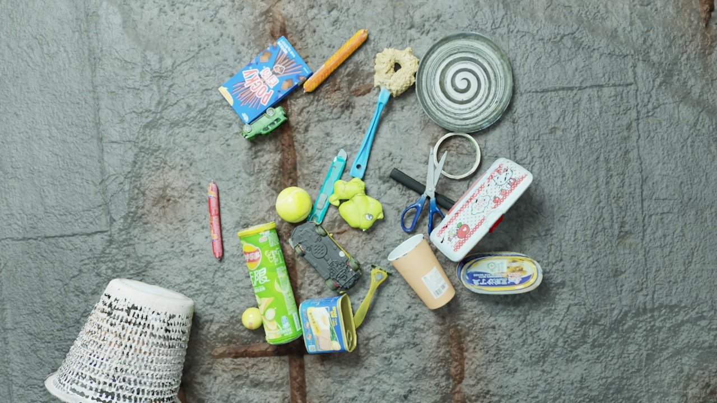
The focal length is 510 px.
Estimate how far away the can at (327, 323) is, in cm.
94.6
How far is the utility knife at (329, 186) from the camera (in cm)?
96.1
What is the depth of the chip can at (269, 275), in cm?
94.4
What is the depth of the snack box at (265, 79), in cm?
94.7
